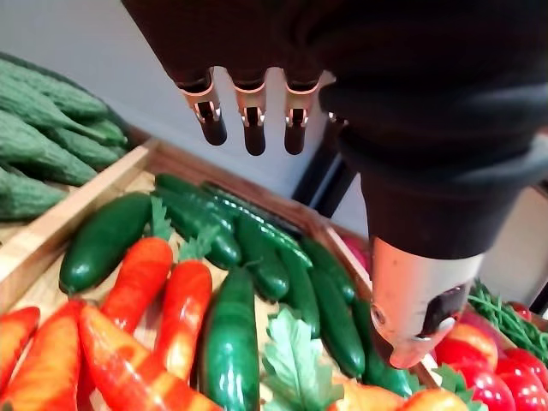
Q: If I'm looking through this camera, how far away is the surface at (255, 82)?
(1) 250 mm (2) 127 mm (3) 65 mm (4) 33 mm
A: 2
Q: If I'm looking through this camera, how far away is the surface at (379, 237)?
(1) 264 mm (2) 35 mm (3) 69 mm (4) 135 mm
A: 3
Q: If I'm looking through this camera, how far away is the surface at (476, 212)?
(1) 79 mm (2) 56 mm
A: 2
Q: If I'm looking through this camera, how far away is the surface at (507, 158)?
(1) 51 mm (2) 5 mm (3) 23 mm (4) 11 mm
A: 1
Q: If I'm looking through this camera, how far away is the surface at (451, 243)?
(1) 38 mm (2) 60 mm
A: 2
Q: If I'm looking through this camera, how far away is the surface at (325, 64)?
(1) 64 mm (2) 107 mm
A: 1
